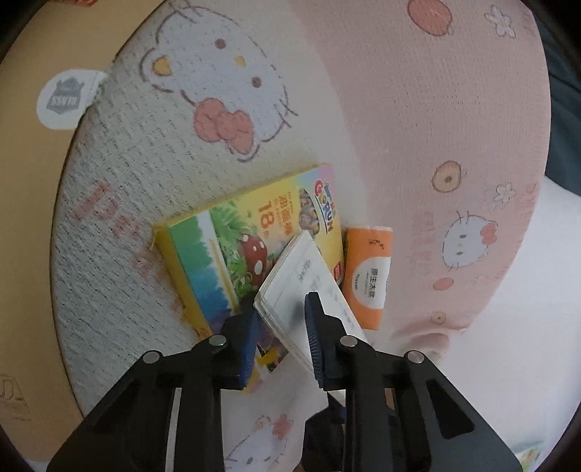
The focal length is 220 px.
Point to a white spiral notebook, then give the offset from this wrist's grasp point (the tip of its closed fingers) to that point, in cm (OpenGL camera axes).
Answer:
[291, 280], offset (0.3, 1.2, -0.3)

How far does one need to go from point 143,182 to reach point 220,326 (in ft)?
0.271

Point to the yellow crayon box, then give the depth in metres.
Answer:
(232, 254), 0.115 metres

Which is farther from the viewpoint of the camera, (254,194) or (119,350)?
(254,194)

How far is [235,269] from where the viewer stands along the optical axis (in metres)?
0.117

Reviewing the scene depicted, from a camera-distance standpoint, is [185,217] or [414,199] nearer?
[185,217]

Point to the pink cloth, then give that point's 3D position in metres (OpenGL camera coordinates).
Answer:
[418, 127], at (0.197, 0.171, -0.262)

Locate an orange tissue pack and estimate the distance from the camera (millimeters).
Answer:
[369, 276], 217 millimeters

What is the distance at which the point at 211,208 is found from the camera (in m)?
0.103

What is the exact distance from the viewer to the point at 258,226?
5.12 inches

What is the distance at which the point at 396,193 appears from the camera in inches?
13.87

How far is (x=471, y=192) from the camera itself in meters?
0.307

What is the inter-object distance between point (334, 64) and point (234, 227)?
26.6 cm

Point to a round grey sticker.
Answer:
(65, 98)

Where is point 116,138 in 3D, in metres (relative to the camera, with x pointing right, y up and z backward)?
(-0.075, 0.046, -0.070)

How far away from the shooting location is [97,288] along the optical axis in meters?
0.069

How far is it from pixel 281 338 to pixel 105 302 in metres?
0.093

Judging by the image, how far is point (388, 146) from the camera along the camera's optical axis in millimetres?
296

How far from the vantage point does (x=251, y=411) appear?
0.507 ft

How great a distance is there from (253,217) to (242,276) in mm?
34

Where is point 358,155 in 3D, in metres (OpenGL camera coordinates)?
(0.109, 0.132, -0.312)

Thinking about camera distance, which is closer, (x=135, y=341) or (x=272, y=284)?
(x=135, y=341)
